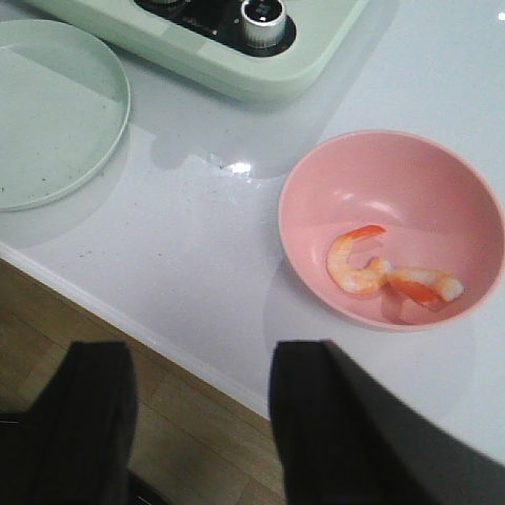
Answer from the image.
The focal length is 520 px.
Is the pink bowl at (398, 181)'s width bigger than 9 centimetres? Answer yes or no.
Yes
